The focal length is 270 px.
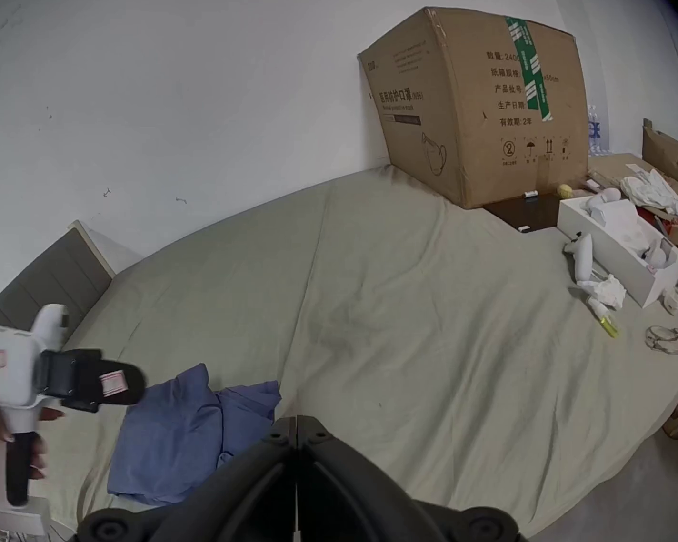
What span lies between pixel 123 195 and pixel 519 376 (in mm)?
1476

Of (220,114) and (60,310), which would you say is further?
(220,114)

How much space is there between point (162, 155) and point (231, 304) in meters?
0.871

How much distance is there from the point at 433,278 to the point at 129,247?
137.0 centimetres

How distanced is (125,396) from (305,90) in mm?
1142

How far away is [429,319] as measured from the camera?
0.384 metres

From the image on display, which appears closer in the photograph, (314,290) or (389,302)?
(389,302)

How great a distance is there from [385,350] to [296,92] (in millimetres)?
1031

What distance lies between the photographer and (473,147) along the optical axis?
565 millimetres

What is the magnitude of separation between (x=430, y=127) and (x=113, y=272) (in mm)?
1571

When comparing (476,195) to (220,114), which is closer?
(476,195)

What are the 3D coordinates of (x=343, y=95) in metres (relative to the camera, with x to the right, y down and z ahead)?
(0.043, -0.719, 0.974)

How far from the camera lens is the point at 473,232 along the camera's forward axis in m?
0.548

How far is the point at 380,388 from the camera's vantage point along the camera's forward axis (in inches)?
12.27

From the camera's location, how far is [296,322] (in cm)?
44.3

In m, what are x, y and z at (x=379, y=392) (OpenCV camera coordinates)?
(0.054, 0.145, 0.306)

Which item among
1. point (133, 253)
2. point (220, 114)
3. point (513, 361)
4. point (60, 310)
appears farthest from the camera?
point (133, 253)

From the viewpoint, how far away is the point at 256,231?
2.791 ft

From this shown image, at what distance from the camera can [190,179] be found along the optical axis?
1.016 metres

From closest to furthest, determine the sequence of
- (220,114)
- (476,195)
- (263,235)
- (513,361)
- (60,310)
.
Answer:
(60,310) < (513,361) < (476,195) < (263,235) < (220,114)

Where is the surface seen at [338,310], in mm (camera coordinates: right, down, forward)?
(0, 64, 445)

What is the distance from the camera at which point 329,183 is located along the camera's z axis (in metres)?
1.087

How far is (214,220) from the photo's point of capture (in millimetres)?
1133
